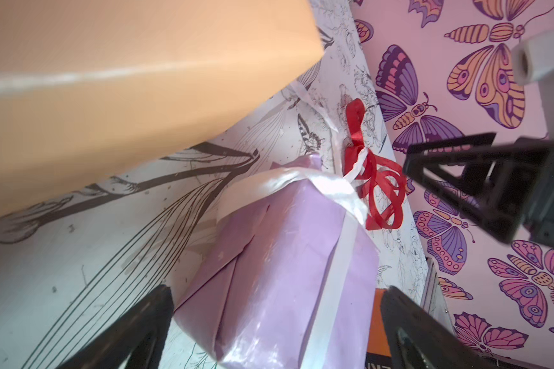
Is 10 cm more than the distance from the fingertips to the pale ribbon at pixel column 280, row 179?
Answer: yes
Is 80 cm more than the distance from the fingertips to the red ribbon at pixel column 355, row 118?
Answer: yes
